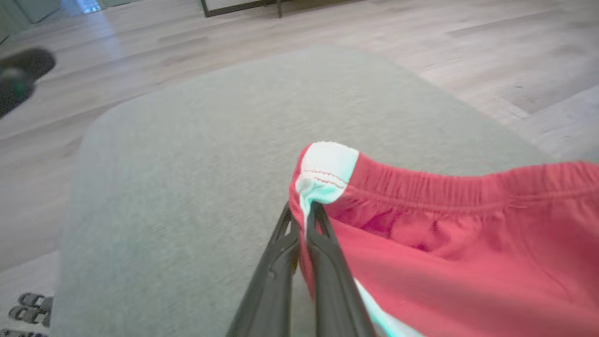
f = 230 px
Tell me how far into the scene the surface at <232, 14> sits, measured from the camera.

1.687 meters

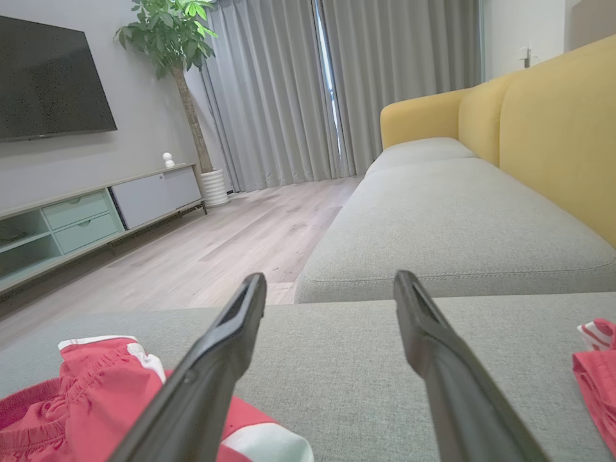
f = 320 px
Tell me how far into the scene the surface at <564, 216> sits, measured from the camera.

0.578 meters

